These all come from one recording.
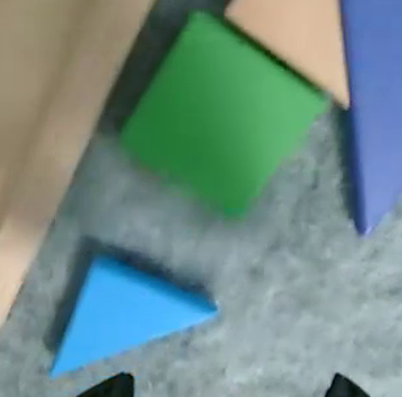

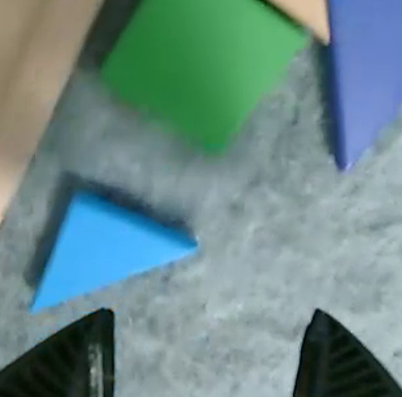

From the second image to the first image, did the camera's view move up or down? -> up
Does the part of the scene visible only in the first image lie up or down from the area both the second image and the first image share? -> up
